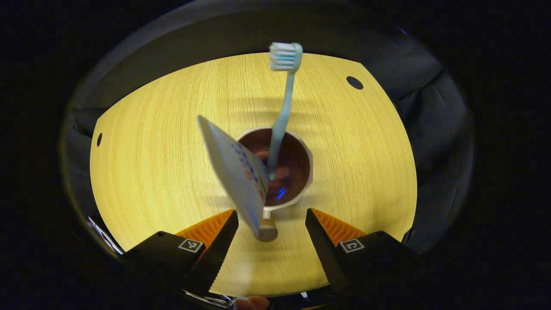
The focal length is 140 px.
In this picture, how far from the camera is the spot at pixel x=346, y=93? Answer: 31.0 cm
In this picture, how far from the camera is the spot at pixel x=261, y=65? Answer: 30.0 cm
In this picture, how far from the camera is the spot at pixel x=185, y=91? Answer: 27.0 cm
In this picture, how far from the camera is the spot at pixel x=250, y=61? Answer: 29.9 cm
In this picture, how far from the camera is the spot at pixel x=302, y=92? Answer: 29.2 cm
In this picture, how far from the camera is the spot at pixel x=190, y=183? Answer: 24.5 cm
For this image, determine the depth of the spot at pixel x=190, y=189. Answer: 24.3 cm
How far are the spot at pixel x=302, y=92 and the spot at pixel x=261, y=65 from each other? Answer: 15.5 cm
